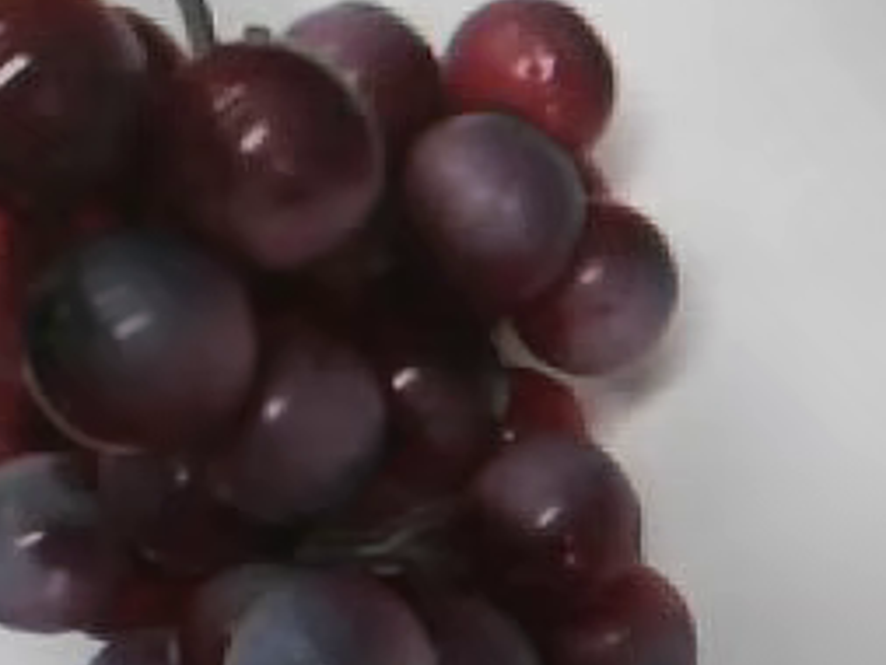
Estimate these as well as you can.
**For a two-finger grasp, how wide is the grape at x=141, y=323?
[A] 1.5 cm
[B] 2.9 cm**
[A] 1.5 cm

